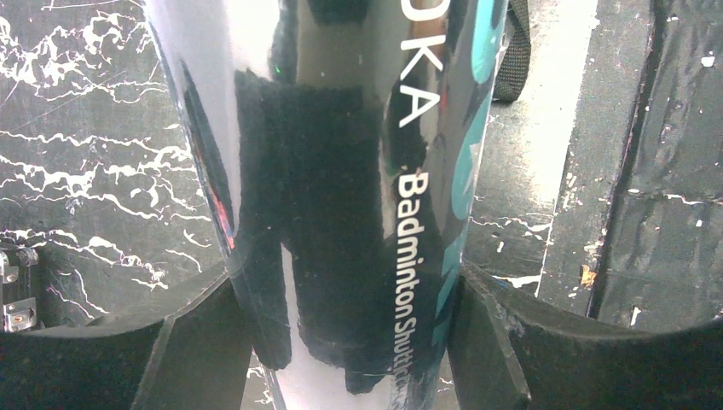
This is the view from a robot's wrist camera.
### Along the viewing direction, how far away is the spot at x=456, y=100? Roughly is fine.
62 millimeters

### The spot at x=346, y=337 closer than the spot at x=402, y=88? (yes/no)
No

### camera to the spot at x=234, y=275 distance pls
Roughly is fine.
91 millimeters

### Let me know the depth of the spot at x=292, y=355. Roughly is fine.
93 millimeters

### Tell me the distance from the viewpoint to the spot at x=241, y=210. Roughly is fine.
71 millimeters

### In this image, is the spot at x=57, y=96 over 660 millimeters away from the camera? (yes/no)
No

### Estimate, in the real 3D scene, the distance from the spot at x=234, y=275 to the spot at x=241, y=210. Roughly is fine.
27 millimeters

